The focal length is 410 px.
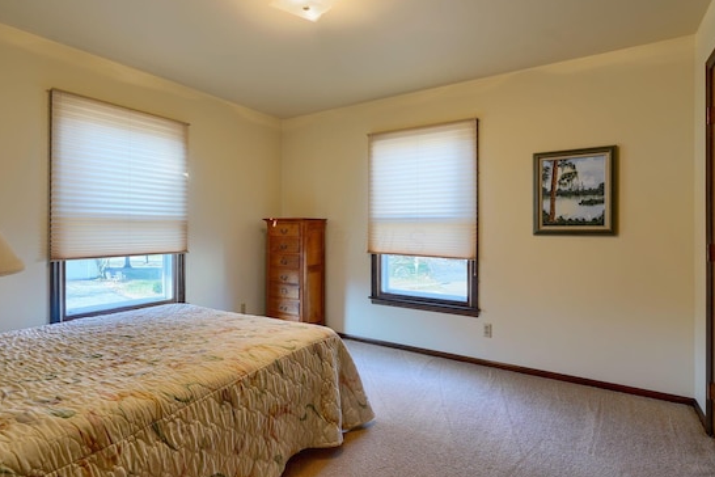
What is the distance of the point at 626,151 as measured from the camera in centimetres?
308

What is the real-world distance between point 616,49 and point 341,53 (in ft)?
6.57

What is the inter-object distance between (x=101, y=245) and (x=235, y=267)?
139 cm

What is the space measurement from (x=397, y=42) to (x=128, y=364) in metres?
2.60

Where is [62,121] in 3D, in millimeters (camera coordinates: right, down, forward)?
(-2111, -837, 2862)

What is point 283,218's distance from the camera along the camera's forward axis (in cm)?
462

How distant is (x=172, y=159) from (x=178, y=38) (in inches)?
44.6

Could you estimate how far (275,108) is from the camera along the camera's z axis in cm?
442

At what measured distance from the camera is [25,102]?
2701mm

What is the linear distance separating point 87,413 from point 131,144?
8.38ft

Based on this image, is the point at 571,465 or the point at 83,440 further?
the point at 571,465

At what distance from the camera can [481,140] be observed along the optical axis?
11.9ft

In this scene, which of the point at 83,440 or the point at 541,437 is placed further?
the point at 541,437

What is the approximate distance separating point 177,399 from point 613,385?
3.07 meters

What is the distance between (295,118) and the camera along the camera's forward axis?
15.6 feet

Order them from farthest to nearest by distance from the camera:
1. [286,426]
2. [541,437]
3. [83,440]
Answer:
[541,437] > [286,426] > [83,440]

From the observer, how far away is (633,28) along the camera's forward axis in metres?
2.78

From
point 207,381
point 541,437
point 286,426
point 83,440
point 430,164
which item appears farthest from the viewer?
point 430,164

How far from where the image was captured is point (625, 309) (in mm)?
3105

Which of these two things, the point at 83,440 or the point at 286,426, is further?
the point at 286,426

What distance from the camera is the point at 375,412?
274 cm

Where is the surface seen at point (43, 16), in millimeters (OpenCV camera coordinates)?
(-1953, -1381, 2492)

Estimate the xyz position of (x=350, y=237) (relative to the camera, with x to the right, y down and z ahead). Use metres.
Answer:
(-0.08, -0.01, 4.39)
